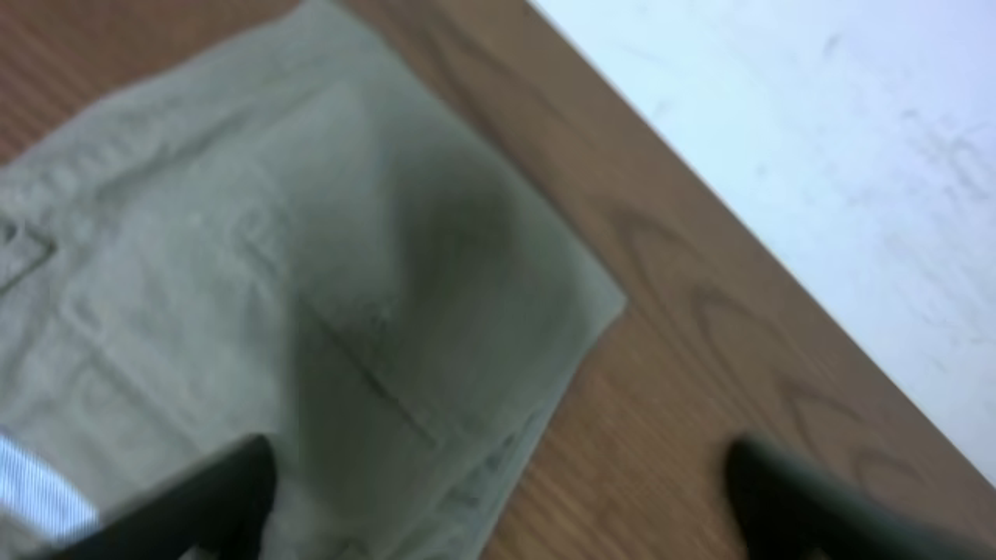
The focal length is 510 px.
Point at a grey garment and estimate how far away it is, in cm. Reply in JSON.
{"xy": [296, 273], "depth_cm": 22.9}
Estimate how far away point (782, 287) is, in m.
0.441
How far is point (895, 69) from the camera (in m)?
0.304
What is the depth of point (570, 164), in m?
0.368
